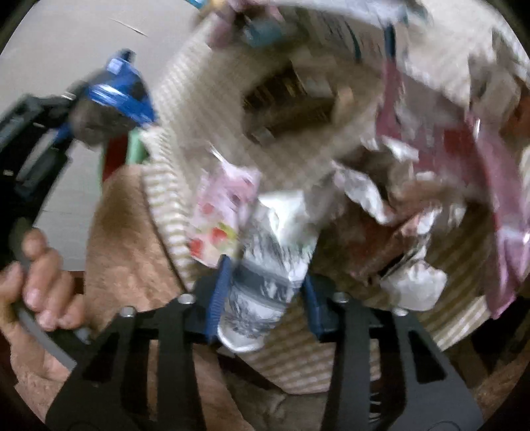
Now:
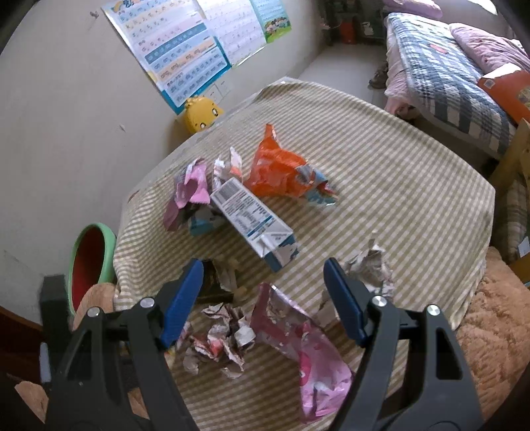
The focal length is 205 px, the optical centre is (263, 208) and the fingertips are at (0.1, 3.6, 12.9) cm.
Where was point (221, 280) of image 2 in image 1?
[308, 88]
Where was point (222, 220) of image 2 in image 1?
[292, 26]
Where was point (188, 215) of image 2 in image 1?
[241, 22]
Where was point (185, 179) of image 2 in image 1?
out of view
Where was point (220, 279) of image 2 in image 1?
[305, 87]
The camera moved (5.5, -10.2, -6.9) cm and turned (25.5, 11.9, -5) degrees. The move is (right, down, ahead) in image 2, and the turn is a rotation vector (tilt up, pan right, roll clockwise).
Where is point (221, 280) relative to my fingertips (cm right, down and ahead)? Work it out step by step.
Same point in image 1: (308, 88)
Lens distortion: too large to triangulate
Depth ≈ 21.7 cm
Right of the camera ≈ -4.8 cm
Down from the camera ≈ 8.2 cm
Offset = (right, down, depth) - fingertips = (-4.8, 8.2, 21.7) - (0.1, 3.6, 12.9) = (-4.9, 4.6, 8.8) cm
Is that point where the fingertips would close? no
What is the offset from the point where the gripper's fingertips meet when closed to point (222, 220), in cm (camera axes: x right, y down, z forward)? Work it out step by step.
Same point in image 1: (292, 26)
Lens distortion: too large to triangulate
Depth ≈ 24.7 cm
Right of the camera ≈ -5.1 cm
Down from the camera ≈ 1.6 cm
Offset = (right, down, depth) - fingertips = (-5.1, 1.6, 24.7) - (0.1, 3.6, 12.9) = (-5.2, -2.0, 11.8) cm
Is that point where the fingertips would close? no
